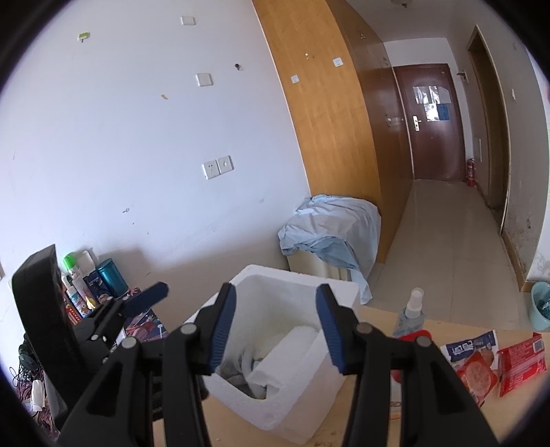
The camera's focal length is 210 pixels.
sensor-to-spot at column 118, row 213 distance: 69.6 cm
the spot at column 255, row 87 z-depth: 113.3 cm
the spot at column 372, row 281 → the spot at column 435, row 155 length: 278.7 cm
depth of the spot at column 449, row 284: 107.5 cm
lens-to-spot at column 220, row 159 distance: 104.3 cm
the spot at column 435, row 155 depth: 254.3 cm
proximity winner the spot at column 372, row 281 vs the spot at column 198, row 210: The spot at column 198, row 210
